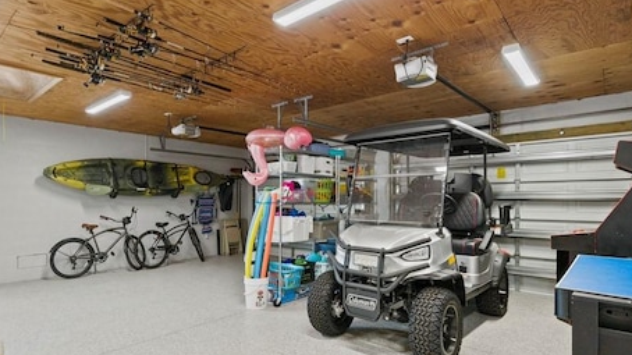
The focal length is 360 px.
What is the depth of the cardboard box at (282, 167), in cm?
467.6
